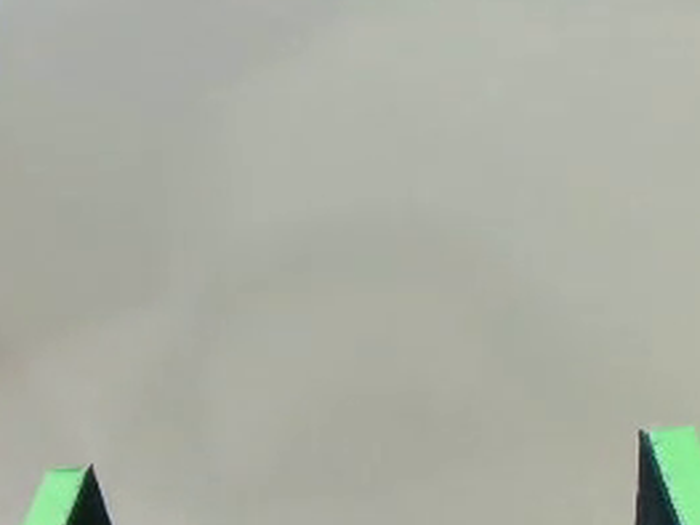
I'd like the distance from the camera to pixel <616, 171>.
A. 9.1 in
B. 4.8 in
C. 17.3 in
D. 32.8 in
C.
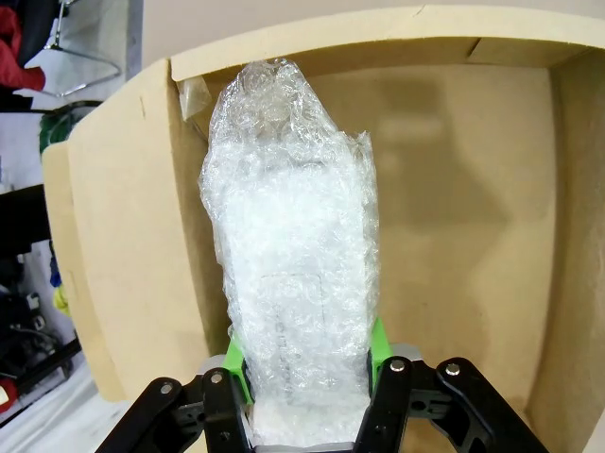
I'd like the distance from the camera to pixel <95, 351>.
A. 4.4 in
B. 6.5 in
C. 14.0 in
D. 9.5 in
D.
